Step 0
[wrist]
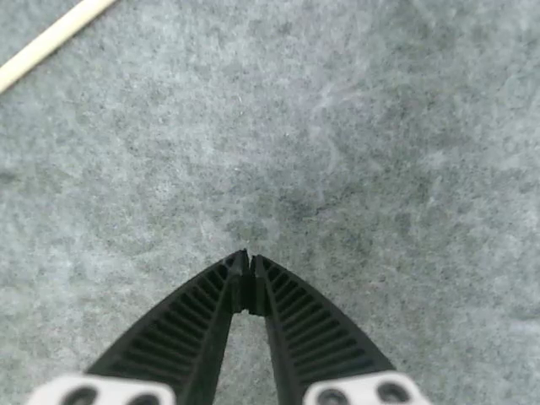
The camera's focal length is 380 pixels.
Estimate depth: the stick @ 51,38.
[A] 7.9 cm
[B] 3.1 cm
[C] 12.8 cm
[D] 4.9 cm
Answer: C
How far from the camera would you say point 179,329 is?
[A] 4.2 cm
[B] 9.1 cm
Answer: B
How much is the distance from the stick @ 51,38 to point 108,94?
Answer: 2.5 cm
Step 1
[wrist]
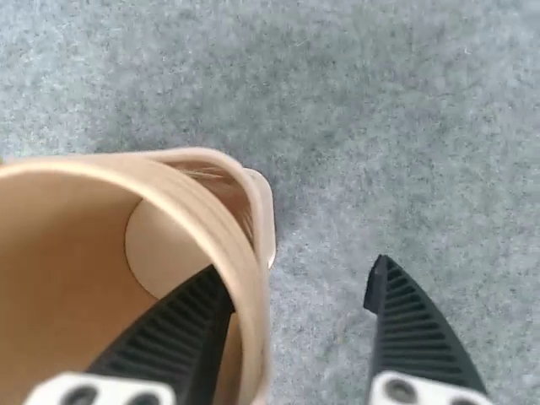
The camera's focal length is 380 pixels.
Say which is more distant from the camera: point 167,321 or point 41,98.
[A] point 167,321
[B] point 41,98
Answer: B
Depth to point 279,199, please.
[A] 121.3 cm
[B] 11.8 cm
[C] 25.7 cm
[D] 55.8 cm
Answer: C
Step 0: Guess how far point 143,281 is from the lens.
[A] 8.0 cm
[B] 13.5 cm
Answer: B
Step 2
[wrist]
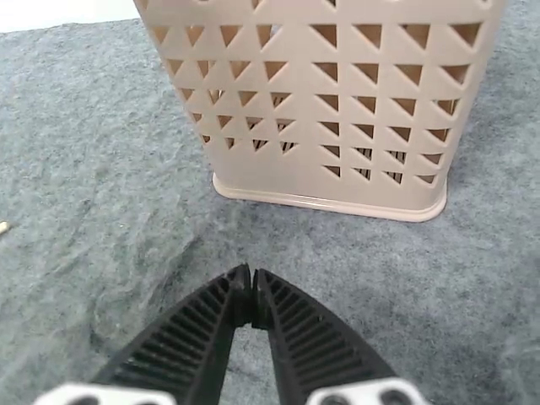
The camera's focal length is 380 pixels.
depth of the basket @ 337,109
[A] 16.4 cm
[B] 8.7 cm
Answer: A
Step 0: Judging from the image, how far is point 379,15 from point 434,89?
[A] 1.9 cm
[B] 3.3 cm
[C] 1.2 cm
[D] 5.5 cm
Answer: B
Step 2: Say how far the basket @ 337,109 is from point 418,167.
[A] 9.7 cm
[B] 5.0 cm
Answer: B
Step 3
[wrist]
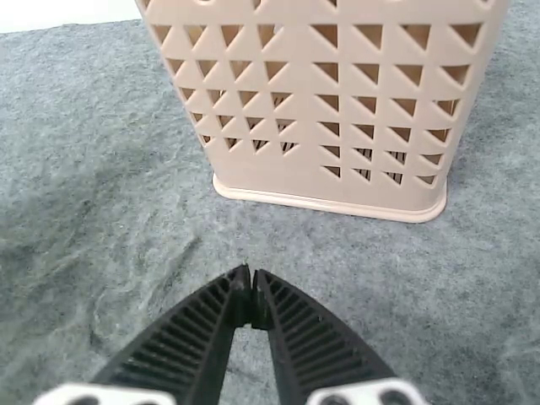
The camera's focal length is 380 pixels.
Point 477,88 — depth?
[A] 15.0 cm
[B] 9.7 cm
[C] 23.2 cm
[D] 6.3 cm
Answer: A
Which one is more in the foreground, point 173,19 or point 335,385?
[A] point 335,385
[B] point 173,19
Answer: A
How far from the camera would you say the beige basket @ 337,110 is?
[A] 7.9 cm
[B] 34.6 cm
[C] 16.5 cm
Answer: C
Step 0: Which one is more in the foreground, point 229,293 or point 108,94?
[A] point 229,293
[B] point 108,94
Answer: A
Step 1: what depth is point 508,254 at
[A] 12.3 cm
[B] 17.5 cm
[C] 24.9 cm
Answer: C
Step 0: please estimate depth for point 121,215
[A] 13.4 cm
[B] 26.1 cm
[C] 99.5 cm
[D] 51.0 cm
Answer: A
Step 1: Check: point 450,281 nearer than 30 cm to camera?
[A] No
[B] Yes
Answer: B
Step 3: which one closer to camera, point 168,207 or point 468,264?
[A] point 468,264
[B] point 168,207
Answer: A
